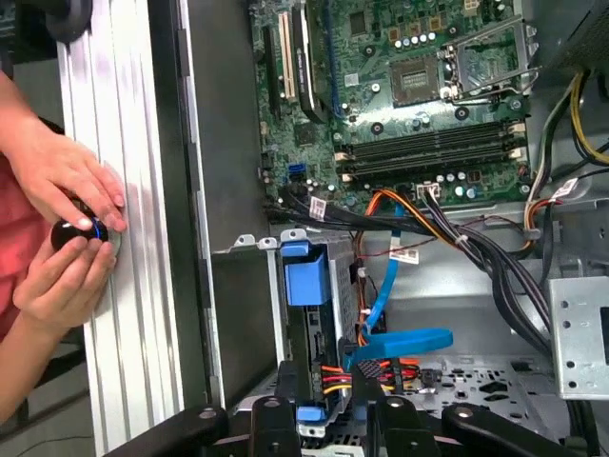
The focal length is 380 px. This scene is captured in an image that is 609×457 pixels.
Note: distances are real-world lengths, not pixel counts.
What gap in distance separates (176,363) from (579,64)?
0.499 metres

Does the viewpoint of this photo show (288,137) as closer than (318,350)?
No

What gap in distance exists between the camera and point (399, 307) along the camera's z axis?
0.372m

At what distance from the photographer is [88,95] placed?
496 mm

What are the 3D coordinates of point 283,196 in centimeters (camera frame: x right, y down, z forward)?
(-1.7, -3.3, 34.3)

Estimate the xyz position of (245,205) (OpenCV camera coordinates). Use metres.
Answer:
(-0.049, -0.024, 0.333)

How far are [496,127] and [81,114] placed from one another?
19.66 inches

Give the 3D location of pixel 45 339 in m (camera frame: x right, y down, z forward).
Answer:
(-0.347, 0.144, 0.505)

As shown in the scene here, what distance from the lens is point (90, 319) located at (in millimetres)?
496

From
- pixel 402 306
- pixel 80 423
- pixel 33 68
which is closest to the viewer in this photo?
pixel 402 306

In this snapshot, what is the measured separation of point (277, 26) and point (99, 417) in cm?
53.0

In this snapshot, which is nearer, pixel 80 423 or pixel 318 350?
pixel 318 350

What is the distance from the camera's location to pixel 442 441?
0.363ft

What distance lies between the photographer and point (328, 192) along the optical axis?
373 millimetres

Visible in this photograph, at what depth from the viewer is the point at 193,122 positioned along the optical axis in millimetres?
247

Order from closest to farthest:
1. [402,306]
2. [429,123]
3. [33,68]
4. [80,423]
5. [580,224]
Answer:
[580,224] → [429,123] → [402,306] → [80,423] → [33,68]

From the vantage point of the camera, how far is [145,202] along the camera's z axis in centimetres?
47.0

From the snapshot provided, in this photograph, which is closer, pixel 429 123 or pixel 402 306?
pixel 429 123

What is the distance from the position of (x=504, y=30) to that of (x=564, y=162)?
12.3 centimetres

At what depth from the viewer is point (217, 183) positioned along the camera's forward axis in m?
0.273

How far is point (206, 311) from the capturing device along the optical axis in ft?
0.806

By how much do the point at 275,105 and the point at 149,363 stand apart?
34.6 cm

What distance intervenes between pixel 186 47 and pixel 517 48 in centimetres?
26.0
